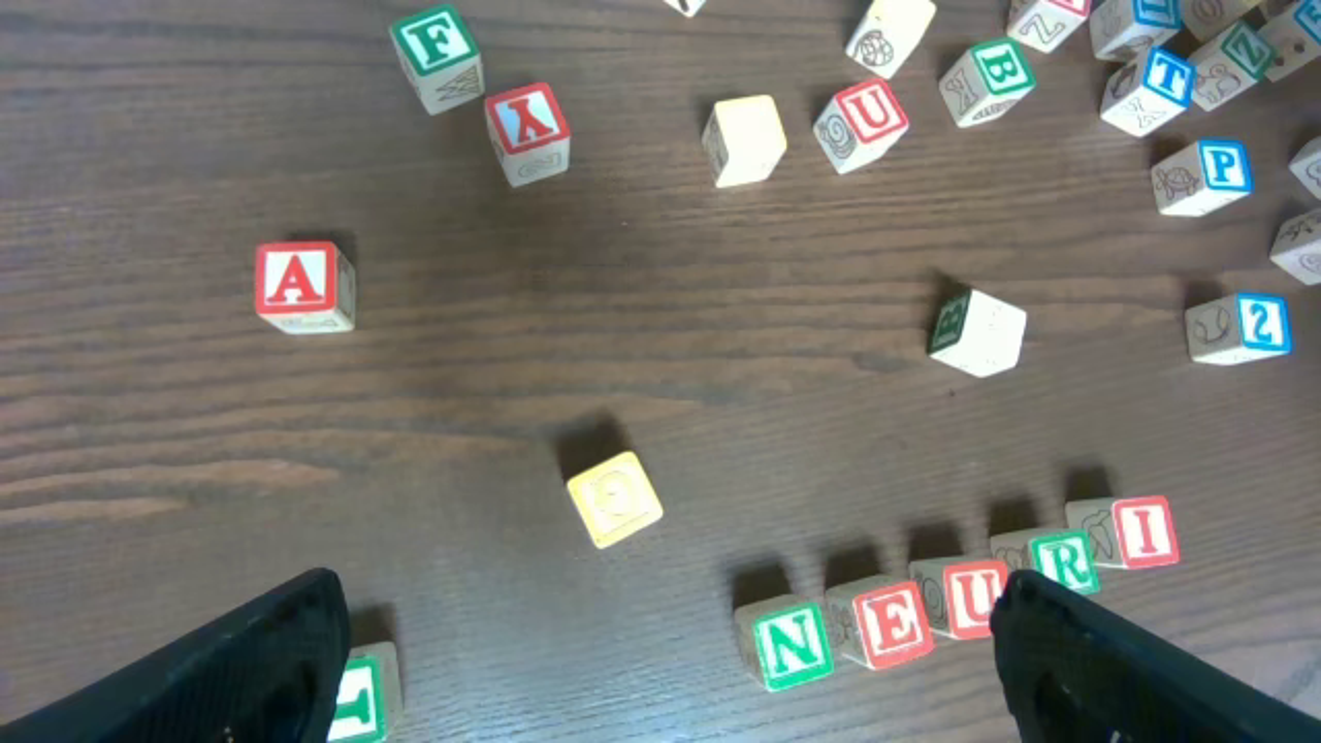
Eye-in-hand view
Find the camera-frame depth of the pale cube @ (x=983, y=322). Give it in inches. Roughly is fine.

12 inches, roughly.

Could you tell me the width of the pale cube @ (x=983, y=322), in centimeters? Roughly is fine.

It measures about 4 centimeters.

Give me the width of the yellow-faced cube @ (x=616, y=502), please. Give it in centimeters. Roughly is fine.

Around 3 centimeters across.

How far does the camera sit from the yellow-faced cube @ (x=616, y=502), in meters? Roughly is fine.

That's 0.27 meters.

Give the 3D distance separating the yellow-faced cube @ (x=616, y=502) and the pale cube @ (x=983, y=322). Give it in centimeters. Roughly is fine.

~19 centimeters

